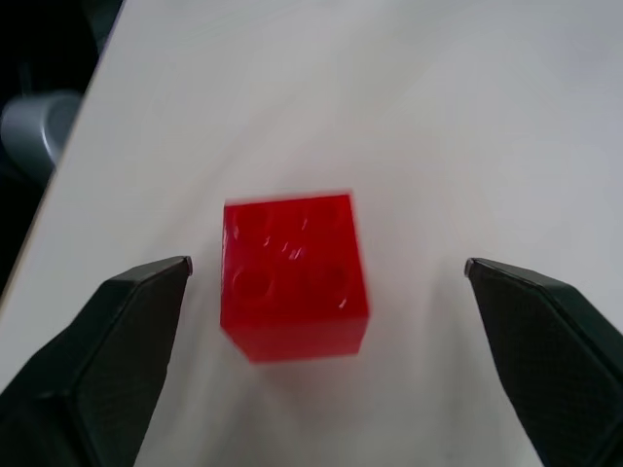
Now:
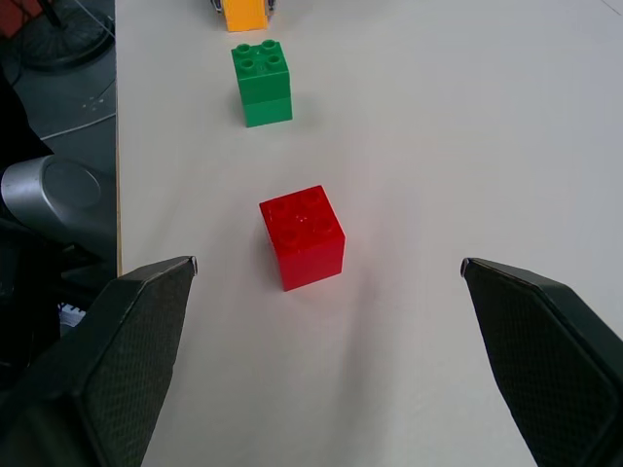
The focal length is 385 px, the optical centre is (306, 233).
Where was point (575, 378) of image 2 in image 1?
on the gripper
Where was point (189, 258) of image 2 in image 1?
on the gripper
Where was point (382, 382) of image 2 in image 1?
out of view
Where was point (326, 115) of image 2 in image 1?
[389, 81]
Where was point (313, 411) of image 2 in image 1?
out of view
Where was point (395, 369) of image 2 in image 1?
out of view
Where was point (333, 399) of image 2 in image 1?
out of view
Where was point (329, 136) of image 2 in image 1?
[385, 111]
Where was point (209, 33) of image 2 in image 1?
out of view
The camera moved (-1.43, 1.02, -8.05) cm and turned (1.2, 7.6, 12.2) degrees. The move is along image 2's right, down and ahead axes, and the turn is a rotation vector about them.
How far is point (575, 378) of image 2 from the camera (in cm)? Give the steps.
In image 1: it moves with the camera, so can't triangulate
Estimated depth: about 6.1 cm
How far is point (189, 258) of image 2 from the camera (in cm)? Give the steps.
In image 1: it moves with the camera, so can't triangulate
Estimated depth: about 10.0 cm
